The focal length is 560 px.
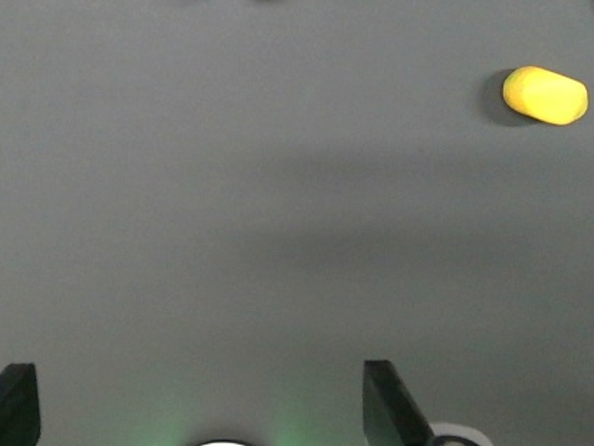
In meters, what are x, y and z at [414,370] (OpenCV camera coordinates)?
(0.142, 0.179, 0.714)

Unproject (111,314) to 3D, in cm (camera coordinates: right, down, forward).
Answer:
(-22.0, 10.8, 65.0)

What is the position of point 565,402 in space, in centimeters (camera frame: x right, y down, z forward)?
(33.3, 22.2, 75.0)

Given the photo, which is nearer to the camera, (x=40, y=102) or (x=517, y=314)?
(x=40, y=102)

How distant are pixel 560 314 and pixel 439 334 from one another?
14.2cm

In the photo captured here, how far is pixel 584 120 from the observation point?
2.007 ft

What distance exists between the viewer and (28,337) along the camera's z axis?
2.142 feet

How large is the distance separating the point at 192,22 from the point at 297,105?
0.14 meters

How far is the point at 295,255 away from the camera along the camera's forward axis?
25.25 inches

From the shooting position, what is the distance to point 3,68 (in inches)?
20.91

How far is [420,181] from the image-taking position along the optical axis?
2.039 feet

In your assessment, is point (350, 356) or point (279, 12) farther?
point (350, 356)

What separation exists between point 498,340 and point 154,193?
445 mm

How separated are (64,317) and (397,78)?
18.34 inches

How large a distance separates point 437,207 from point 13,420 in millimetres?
555

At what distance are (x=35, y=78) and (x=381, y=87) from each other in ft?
1.17

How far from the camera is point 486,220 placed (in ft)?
2.12

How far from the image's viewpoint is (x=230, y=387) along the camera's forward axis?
704 millimetres

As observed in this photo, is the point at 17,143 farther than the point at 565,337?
No

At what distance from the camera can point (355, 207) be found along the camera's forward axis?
2.055ft

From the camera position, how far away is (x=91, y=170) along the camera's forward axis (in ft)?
1.91
